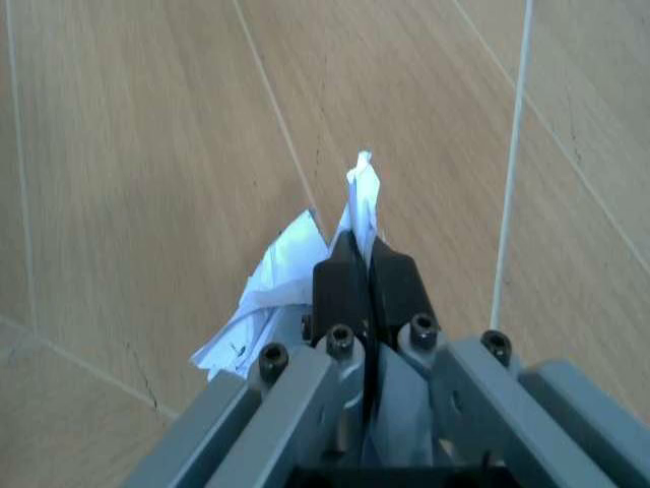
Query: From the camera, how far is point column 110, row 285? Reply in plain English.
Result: The distance between the lens and point column 110, row 285 is 0.163 m.
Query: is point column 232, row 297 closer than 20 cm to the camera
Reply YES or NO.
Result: YES.
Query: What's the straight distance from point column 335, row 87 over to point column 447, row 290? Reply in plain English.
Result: Point column 447, row 290 lies at a distance from point column 335, row 87 of about 0.112 m.
